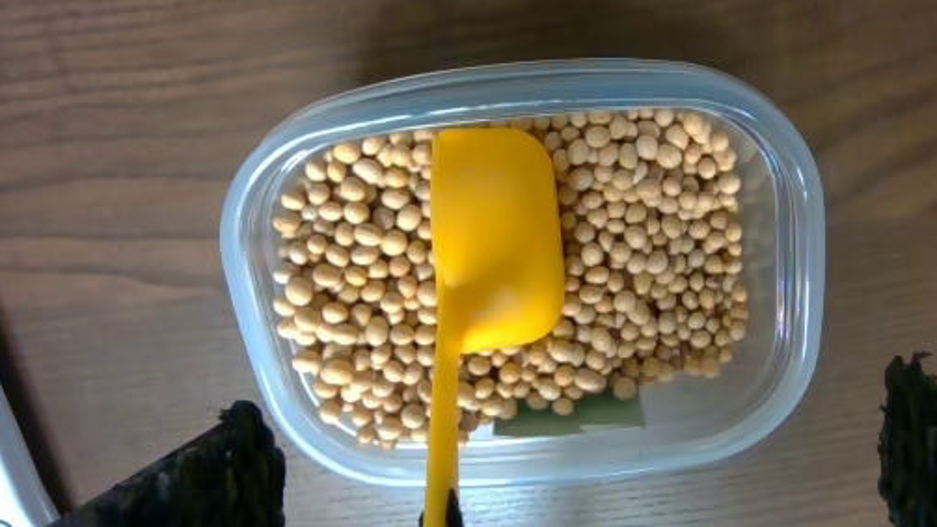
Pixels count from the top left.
### Estimate the vertical offset, in the end effector's frame, from the end-effector axis to the yellow scoop at pixel (494,239).
0.3 centimetres up

### What's the horizontal offset of the yellow scoop at pixel (494,239) from the tool tip in this view?
1.7 centimetres to the left

### Quick one: is the tan beans at pixel (658,248) leftward of the tool tip?
[A] No
[B] Yes
A

### distance from camera to the tan beans at pixel (658,248)?
[A] 10.0 centimetres
[B] 36.0 centimetres
[C] 19.0 centimetres
C

### How much approach distance remains between the fingertips and the yellow scoop at pixel (494,239)?
[A] 16.5 centimetres
[B] 10.7 centimetres
[C] 6.9 centimetres
[D] 25.6 centimetres
C

